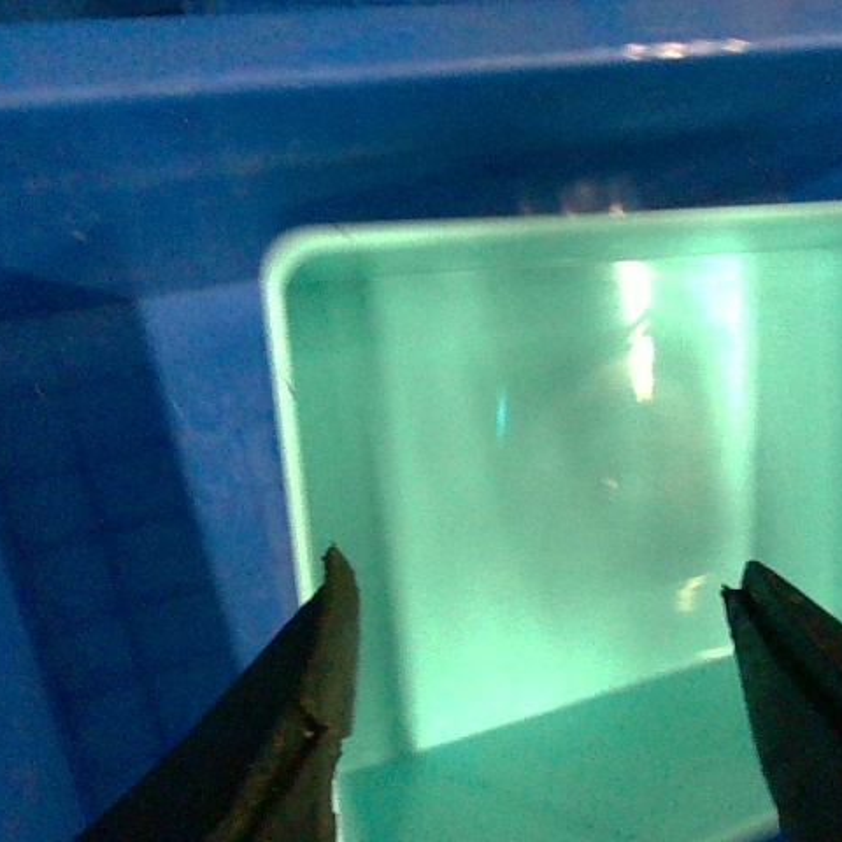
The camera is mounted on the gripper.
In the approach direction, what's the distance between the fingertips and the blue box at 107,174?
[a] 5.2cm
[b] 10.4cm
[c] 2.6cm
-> b
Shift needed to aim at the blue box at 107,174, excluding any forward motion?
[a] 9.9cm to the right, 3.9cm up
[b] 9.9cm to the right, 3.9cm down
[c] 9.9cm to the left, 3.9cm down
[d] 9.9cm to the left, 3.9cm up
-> d
